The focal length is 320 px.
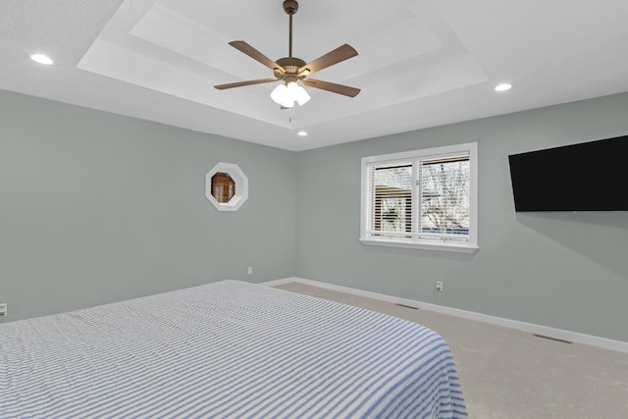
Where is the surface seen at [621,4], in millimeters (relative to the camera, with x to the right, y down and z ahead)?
(1713, -1142, 1765)

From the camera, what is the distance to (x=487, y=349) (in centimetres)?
288

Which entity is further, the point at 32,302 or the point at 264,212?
the point at 264,212

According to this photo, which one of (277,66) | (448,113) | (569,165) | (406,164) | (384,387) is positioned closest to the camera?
(384,387)

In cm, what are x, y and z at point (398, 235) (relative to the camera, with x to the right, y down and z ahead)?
(119, 37, 445)

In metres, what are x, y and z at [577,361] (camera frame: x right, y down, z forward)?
(2.21, 1.28, 2.66)

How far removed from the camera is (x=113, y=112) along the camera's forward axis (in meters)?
3.59

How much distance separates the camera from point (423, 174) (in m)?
4.22

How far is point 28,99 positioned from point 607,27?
187 inches

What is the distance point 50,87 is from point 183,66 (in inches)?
47.3

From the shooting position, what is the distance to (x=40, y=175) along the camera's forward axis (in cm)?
316

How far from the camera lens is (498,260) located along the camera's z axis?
3564 mm

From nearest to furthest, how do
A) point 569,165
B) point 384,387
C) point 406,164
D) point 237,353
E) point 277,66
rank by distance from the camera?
point 384,387
point 237,353
point 277,66
point 569,165
point 406,164

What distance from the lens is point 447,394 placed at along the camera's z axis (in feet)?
4.51

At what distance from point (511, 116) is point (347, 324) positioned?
10.4ft

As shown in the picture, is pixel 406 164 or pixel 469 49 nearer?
pixel 469 49

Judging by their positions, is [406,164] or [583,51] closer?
[583,51]

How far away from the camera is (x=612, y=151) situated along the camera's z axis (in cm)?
271

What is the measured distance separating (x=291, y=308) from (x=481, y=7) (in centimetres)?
209

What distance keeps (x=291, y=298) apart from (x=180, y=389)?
1173 mm

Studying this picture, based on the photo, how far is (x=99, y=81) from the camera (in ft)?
9.16

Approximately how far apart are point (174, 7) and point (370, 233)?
353 centimetres

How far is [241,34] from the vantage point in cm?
280
